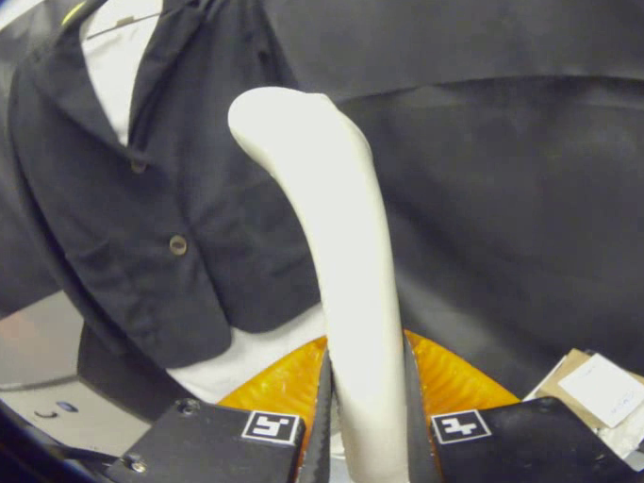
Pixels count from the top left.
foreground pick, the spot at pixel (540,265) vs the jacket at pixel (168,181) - The jacket at pixel (168,181)
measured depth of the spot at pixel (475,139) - 426 mm
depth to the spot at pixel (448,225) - 590 mm
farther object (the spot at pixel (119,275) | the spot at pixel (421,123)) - The spot at pixel (421,123)
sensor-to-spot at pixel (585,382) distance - 351 mm
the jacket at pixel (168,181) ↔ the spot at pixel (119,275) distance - 160 mm
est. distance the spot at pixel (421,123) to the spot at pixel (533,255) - 351 mm
